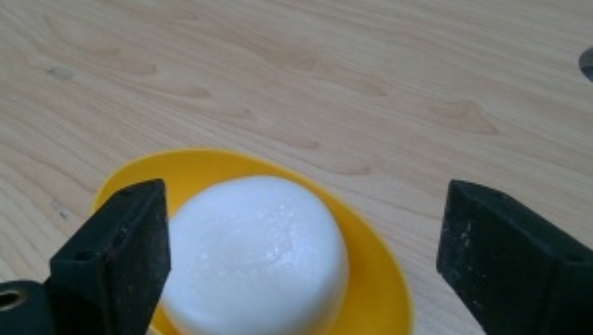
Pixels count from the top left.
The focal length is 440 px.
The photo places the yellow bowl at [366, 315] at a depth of 14.7 cm.
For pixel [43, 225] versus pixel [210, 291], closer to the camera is pixel [210, 291].
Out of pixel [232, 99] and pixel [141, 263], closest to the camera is pixel [141, 263].
